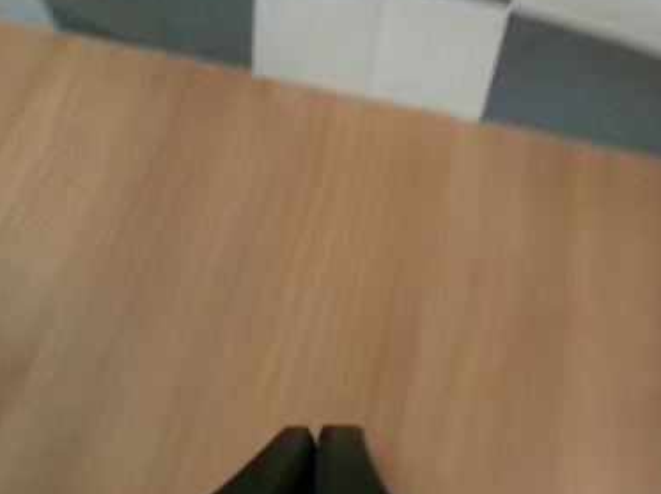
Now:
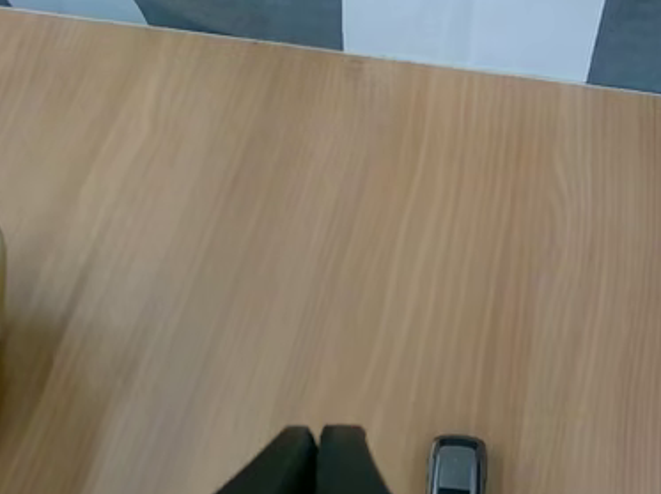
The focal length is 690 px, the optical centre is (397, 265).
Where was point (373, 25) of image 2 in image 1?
[284, 47]
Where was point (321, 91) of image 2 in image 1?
[230, 109]
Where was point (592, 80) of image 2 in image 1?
[486, 117]
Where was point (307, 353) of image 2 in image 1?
[202, 363]
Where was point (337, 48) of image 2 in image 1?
[247, 68]
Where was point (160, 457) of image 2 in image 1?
[48, 463]
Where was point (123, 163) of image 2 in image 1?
[23, 168]
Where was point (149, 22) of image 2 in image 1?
[58, 26]
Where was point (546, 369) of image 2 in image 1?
[429, 384]
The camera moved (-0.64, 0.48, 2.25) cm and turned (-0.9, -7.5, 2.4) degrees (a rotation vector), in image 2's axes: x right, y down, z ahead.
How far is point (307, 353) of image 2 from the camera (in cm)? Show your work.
In image 1: (202, 363)
Lens distortion: small
With the camera's turn undone = (202, 363) rotated by (0.9, 7.5, -2.4) degrees = (301, 355)
Shift in x = 301 - 307 = -6 px, too small to triangulate
Depth ~ 34.9 cm
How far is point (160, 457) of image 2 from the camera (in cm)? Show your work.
In image 1: (48, 463)
Lens distortion: small
With the camera's turn undone = (48, 463) rotated by (0.9, 7.5, -2.4) degrees = (164, 453)
Shift in x = 164 - 160 = 4 px, too small to triangulate
Depth ~ 32.5 cm
